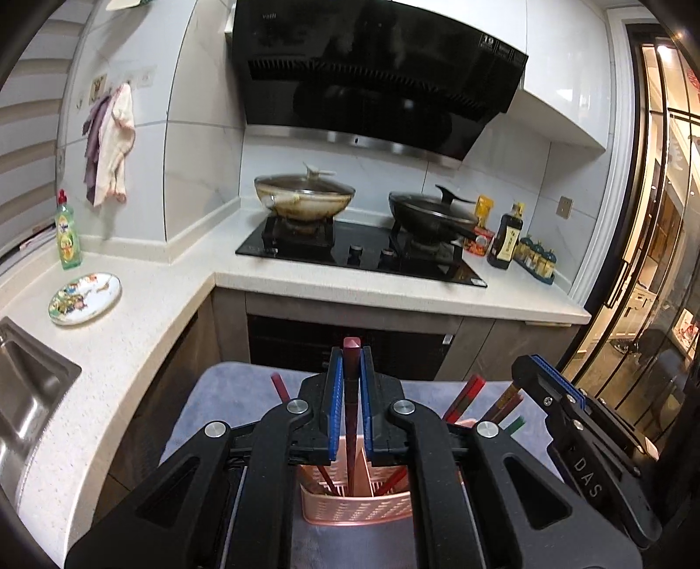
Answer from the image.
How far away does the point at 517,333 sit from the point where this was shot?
About 75.9 cm.
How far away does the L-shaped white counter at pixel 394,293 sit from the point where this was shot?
About 64.8 cm.
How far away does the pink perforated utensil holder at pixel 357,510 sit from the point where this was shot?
About 19.8 cm.
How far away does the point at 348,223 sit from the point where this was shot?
About 109.1 cm.
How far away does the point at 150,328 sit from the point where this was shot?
About 37.6 cm.
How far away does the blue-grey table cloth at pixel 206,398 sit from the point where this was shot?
About 36.7 cm.
